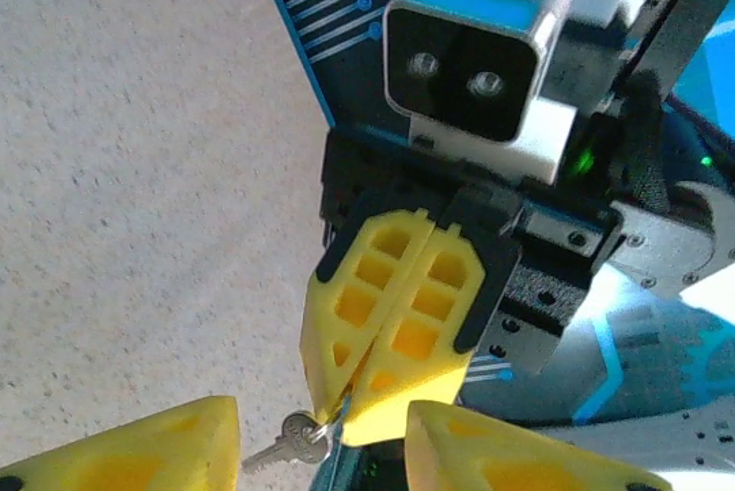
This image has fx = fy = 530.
fingertips—the key near (x=303, y=442) distance?
Answer:
2.3 in
